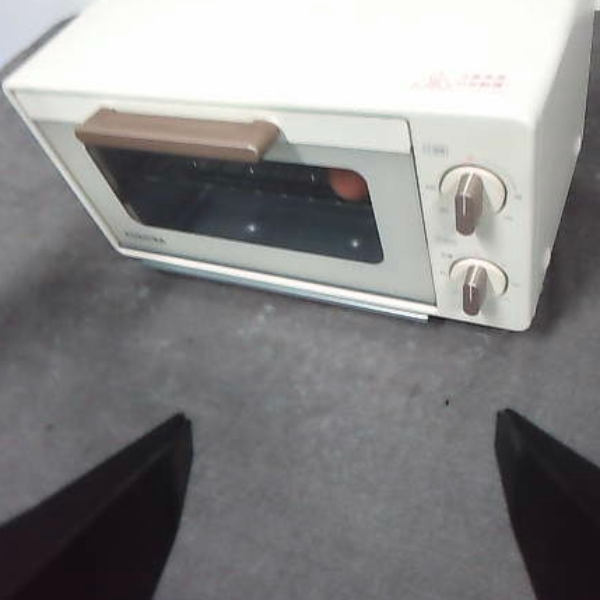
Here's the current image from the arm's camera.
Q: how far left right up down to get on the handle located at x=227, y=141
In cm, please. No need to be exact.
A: left 7; up 2
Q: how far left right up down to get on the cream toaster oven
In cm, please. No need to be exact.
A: left 0; up 3
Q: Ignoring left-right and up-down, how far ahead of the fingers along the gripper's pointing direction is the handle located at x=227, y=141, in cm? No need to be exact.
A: 26
